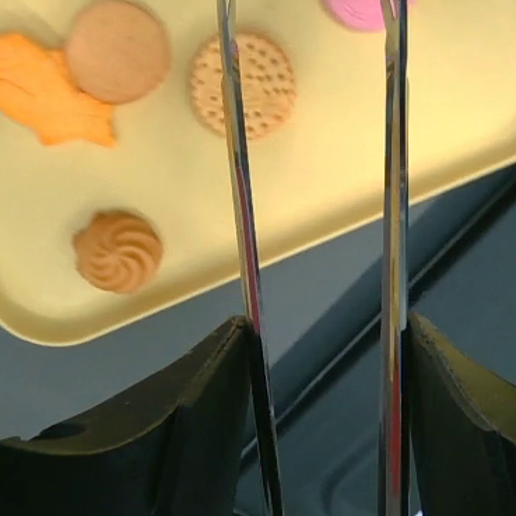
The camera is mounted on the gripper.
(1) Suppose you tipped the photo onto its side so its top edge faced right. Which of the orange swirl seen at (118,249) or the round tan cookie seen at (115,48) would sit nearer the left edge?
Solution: The orange swirl
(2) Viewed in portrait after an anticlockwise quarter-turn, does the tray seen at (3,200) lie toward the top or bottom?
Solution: Bottom
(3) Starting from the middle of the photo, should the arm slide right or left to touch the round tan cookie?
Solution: Left
